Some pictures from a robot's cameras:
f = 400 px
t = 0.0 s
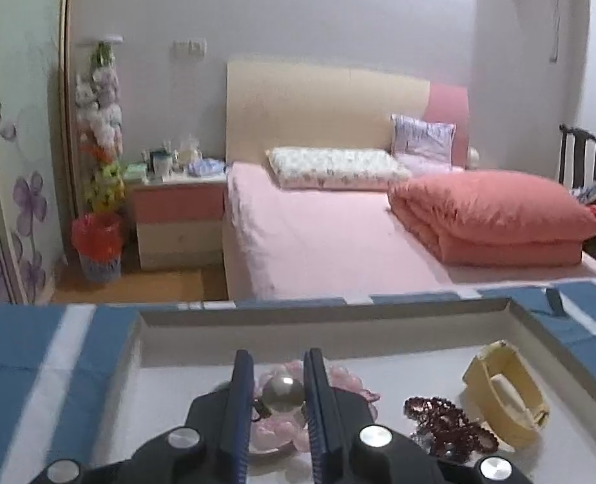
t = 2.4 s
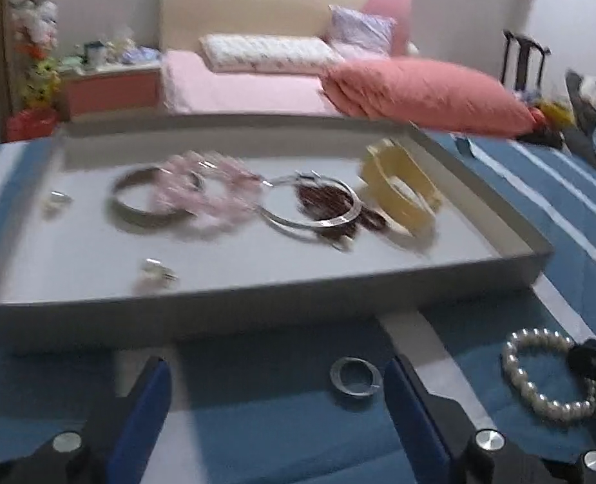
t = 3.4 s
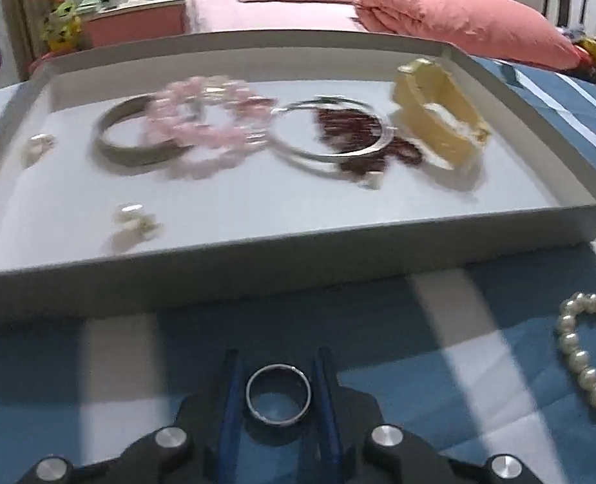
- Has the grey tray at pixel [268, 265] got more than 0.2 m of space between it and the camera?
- Nope
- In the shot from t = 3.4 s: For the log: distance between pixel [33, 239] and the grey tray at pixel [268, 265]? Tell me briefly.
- About 0.12 m apart.
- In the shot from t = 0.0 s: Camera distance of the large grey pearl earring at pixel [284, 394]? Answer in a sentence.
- That's 0.11 m.
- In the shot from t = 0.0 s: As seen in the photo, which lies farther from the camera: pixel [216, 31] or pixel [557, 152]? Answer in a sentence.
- I'd go with pixel [557, 152].
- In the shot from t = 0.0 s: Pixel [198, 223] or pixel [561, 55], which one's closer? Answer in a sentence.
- The nearer one is pixel [198, 223].
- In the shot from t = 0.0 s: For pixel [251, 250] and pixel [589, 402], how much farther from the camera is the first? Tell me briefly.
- About 1.00 m.
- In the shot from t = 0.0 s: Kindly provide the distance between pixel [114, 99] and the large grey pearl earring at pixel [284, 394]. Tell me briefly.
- Looks like 1.99 m.
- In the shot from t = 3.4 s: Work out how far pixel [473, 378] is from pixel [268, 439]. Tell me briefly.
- Close to 0.08 m.
